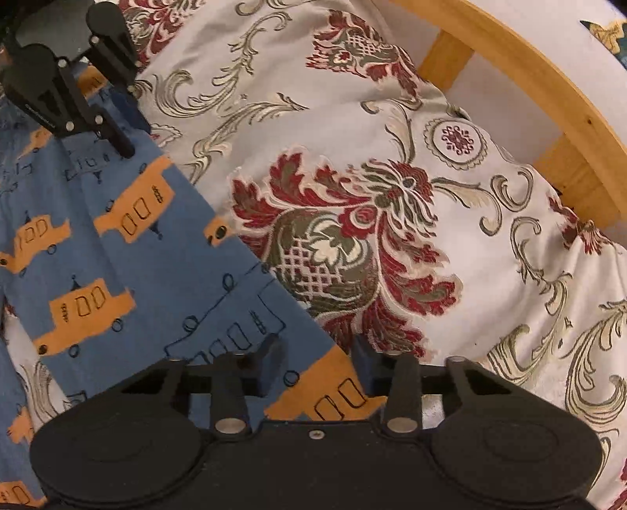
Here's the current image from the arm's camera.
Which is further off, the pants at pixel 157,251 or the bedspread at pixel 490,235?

Comparing how far the pants at pixel 157,251 and the bedspread at pixel 490,235 are from the camera, the farther is the bedspread.

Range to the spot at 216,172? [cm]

The distance from the camera to the spot at 216,172 is 19.2 centimeters.

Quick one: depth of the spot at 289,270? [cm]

The distance from the camera to the spot at 289,270 is 17.7 centimeters.

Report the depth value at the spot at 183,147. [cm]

The camera sees the spot at 183,147 at a depth of 20.9 centimeters.

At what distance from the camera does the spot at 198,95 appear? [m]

From the viewpoint of this photo, the spot at 198,95 is 0.244 meters away.

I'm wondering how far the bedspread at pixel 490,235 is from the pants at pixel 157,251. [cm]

Taking depth into account, the pants at pixel 157,251 and the bedspread at pixel 490,235 are 25.2 centimeters apart.

